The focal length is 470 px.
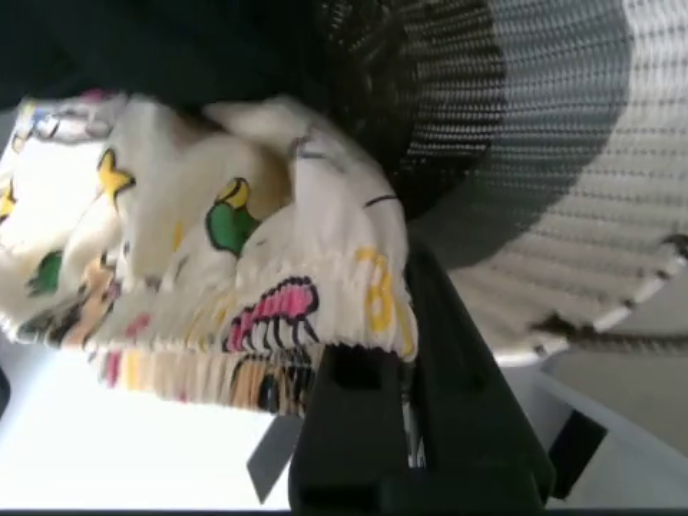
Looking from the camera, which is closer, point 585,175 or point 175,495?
point 585,175

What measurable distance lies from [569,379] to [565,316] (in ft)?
2.637

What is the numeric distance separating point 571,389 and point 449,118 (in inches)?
26.92

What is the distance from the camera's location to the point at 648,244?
1.143 feet

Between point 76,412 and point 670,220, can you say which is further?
point 76,412

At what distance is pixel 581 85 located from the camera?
51.2 centimetres

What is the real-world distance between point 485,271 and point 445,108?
0.324m

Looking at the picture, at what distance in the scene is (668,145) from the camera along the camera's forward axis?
16.86 inches

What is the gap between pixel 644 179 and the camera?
417 mm

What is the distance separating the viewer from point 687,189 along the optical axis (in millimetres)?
383

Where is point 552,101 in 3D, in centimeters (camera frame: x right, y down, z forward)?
(24.6, -18.5, 54.0)

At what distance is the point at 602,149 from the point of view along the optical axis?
47.4 cm

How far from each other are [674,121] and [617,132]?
0.166 feet

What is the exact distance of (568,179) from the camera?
1.557ft

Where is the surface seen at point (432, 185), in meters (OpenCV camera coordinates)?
(0.118, -0.097, 0.621)

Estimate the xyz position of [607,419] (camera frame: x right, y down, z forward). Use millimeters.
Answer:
(532, 326, 921)

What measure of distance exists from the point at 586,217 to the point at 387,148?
0.328 meters

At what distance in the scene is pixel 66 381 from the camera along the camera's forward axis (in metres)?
0.616

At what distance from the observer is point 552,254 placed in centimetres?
39.0

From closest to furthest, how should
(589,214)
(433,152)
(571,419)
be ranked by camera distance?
1. (589,214)
2. (433,152)
3. (571,419)

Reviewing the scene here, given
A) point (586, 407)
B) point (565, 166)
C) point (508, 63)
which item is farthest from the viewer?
point (586, 407)

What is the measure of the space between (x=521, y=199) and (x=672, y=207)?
143mm
